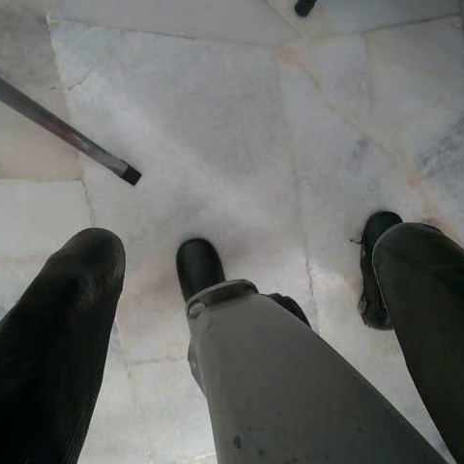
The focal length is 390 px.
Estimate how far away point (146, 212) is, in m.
0.573
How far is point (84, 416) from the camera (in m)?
0.073
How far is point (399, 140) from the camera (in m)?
0.601
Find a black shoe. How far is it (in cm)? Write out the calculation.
Location: (197, 260)
Opposite edges: (178, 273), (219, 259)
Apparent size = sqrt((219 - 178)**2 + (273 - 259)**2) = 43 px
Actual size ~ 6.4 cm
Depth = focal length * actual size / apparent size = 390 * 6.4 / 43 = 58.0 cm
